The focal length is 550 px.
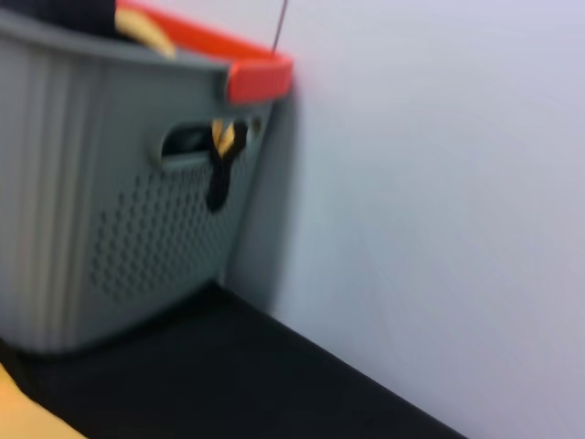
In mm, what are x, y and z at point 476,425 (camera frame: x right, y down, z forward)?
(130, 149, 408)

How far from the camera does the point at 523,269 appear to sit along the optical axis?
374mm

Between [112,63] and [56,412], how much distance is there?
19.0 cm

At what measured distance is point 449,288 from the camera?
0.41m

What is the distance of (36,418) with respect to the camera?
0.29 m

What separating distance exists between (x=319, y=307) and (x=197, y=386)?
5.78 inches

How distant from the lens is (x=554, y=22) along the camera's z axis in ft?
1.12

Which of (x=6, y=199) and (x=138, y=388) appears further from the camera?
(x=138, y=388)

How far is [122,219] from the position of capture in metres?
0.33

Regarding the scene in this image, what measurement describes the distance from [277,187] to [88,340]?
0.20 metres

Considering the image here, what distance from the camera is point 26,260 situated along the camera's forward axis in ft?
1.00

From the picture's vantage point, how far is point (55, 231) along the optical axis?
30.0 cm

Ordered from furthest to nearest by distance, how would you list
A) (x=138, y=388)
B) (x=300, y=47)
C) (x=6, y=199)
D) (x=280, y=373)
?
(x=300, y=47) → (x=280, y=373) → (x=138, y=388) → (x=6, y=199)

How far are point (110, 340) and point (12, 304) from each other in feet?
0.23

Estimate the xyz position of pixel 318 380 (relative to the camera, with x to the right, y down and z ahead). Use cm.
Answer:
(1.4, 11.3, 39.6)

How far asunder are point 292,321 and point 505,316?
0.18 meters

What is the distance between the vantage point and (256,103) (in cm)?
39.9

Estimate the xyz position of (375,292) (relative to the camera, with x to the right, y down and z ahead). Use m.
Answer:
(0.061, 0.056, 0.441)

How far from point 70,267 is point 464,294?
0.26 meters

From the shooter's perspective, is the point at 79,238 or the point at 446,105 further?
the point at 446,105

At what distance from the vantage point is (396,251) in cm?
42.5

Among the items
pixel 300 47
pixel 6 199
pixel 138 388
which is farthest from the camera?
pixel 300 47

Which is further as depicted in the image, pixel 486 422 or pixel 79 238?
pixel 486 422
